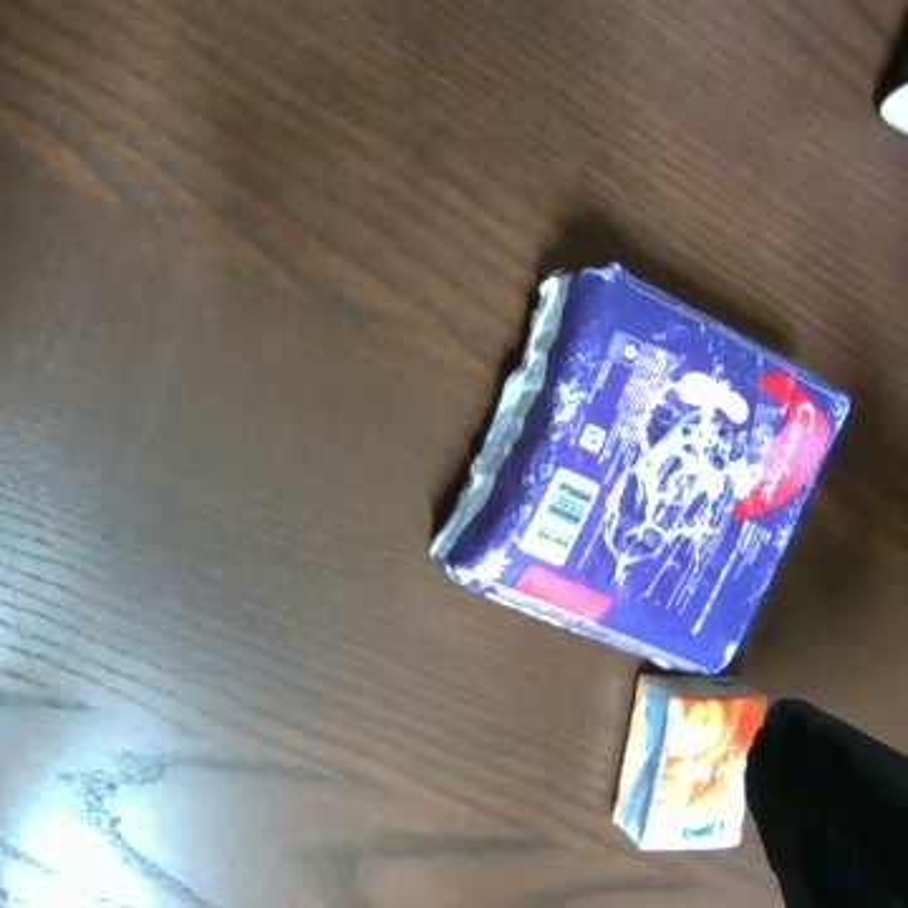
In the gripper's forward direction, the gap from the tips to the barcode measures 19 centimeters.
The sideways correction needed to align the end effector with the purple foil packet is 12 centimeters right.
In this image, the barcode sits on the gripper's right.
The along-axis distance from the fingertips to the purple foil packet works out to 20 centimeters.
